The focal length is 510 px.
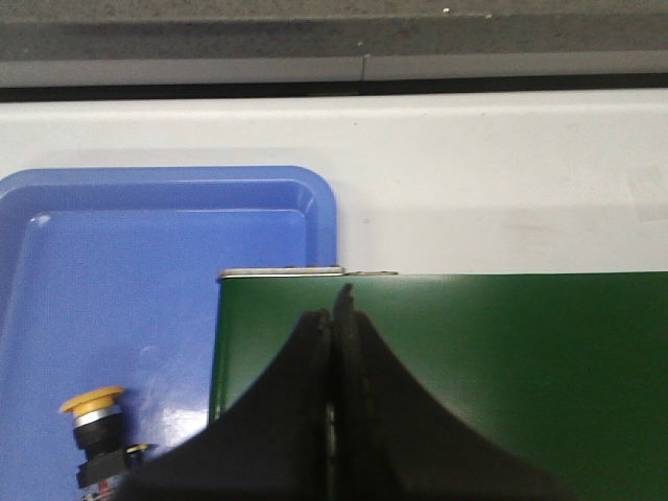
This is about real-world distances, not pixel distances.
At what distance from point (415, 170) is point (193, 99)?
0.202 metres

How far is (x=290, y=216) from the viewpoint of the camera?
1.310 feet

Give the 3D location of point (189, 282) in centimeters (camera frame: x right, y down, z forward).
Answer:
(-10.8, 4.1, 38.1)

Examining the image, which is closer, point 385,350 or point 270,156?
point 385,350

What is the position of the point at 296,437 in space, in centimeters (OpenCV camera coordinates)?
(-0.5, 2.7, 6.6)

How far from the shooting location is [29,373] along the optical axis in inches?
14.10

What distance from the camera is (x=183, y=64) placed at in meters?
0.406

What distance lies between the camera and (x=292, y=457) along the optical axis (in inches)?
2.41

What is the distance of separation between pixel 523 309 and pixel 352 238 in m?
0.137

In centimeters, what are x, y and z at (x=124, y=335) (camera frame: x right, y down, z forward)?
(-15.0, 7.7, 36.8)

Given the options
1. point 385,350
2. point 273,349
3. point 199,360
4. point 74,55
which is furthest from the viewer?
point 74,55

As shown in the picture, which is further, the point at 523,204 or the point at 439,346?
the point at 523,204

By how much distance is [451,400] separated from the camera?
291 mm

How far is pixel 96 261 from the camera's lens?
0.388 m

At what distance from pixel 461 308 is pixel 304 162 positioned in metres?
0.183

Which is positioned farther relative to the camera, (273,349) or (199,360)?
(199,360)

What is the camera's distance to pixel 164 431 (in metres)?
0.345

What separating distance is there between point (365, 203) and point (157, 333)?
183 millimetres

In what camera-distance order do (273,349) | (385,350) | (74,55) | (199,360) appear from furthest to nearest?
(74,55)
(199,360)
(273,349)
(385,350)

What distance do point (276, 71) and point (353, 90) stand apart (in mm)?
71

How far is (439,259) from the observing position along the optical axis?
0.386m

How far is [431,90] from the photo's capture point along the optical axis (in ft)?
1.486

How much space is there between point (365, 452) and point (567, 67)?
1.413ft
